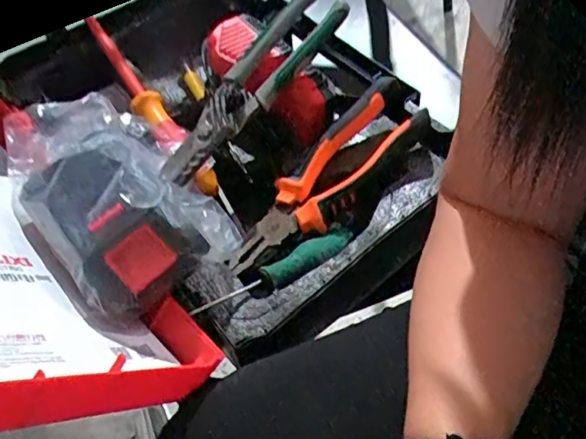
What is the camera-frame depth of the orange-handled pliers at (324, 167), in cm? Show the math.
Edge pixels: (401, 91), (229, 264)
Real span parallel to the image plane ≈ 18.8 cm
Apparent span = √((401 − 229)² + (264 − 91)²) = 244 px
Focal length ≈ 590 px
Distance = focal length × real span / apparent span = 590 × 18.8 / 244 = 45.5 cm
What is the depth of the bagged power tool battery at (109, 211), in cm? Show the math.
Edge pixels: (11, 114), (152, 306)
Real span parallel to the image plane ≈ 16.5 cm
Apparent span = √((152 − 11)² + (306 − 114)²) = 238 px
Distance = focal length × real span / apparent span = 590 × 16.5 / 238 = 40.9 cm
